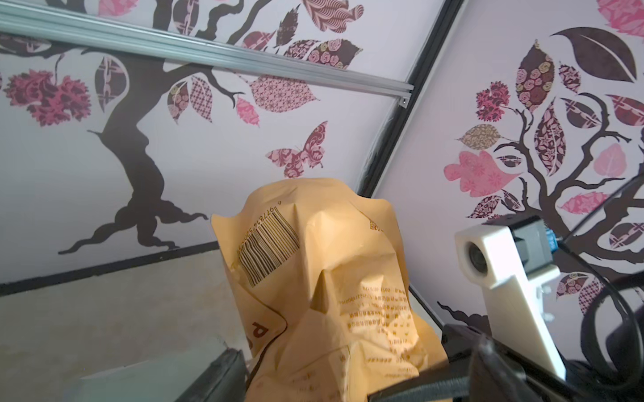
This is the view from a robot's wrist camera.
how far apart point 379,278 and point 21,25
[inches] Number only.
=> 18.9
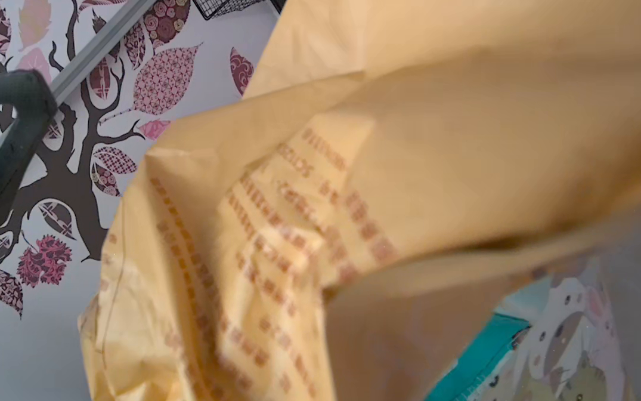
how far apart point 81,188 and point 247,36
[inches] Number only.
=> 16.3
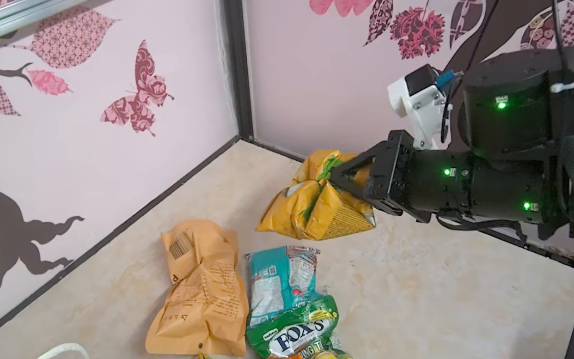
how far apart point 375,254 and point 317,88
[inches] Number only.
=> 14.4
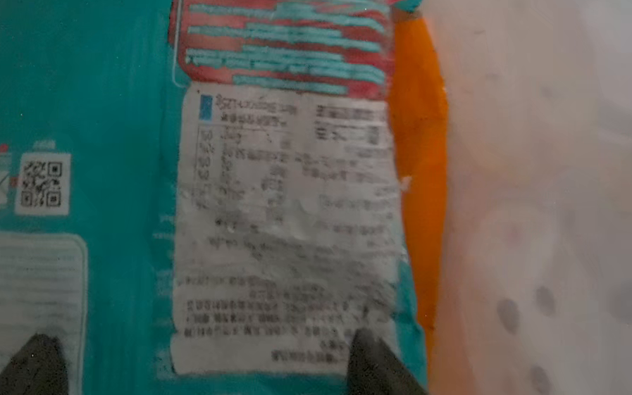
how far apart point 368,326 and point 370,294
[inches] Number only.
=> 0.2
